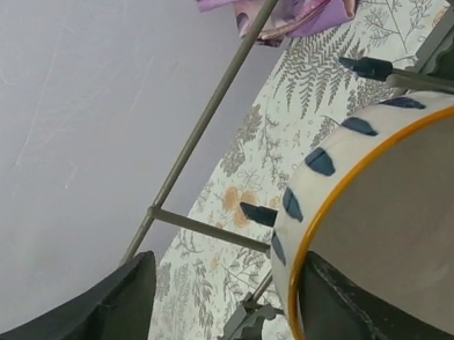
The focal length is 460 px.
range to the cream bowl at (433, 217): 17.7 centimeters.
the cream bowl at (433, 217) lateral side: Right.
